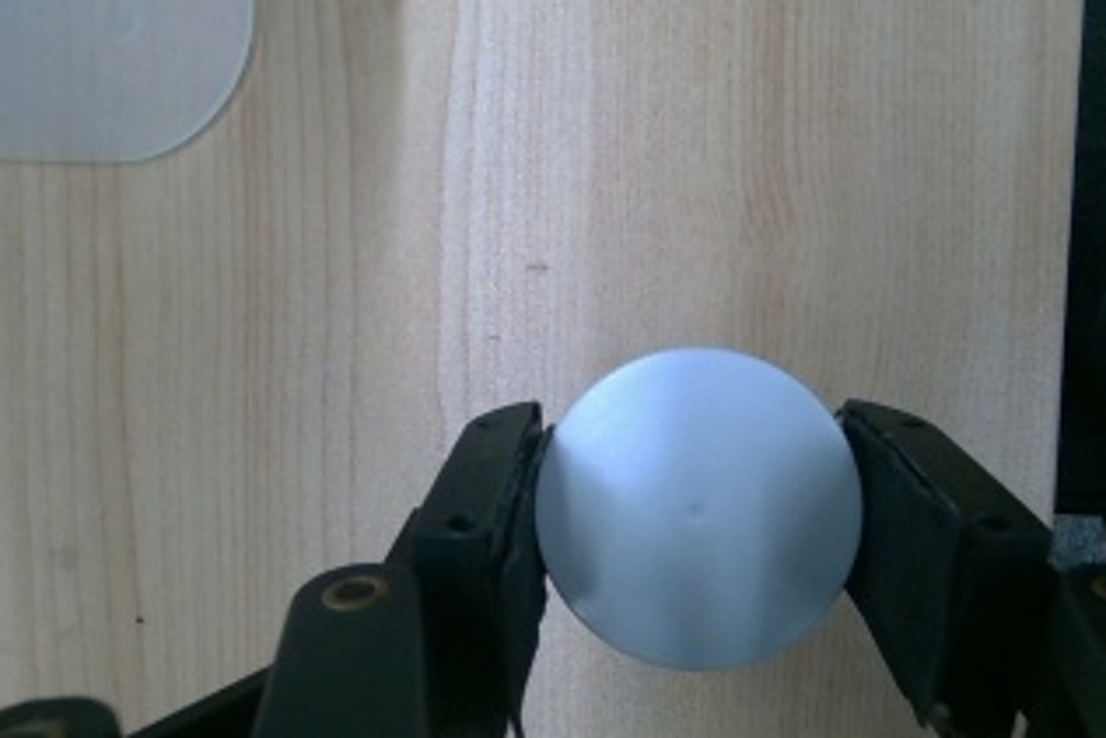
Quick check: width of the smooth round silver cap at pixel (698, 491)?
1.4 inches
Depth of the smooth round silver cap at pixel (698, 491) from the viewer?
3.1 inches
